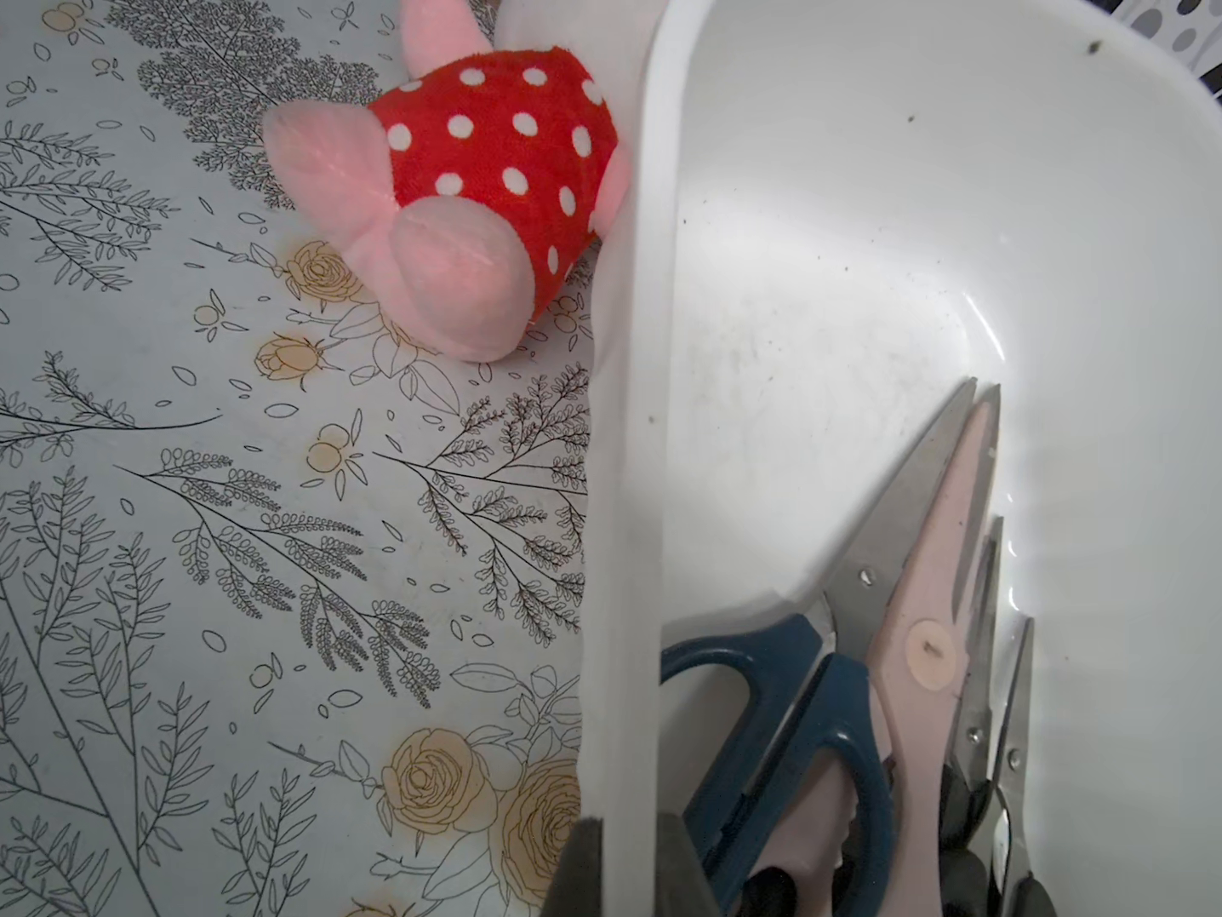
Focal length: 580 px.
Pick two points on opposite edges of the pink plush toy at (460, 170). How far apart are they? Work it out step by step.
Actual span ≈ 9.9 cm
Opposite edges: (349, 265), (584, 65)
Span in pixels = √((584 − 349)² + (265 − 65)²) = 309 px
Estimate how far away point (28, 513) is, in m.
0.159
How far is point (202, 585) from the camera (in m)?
0.165
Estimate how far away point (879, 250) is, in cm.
15.9
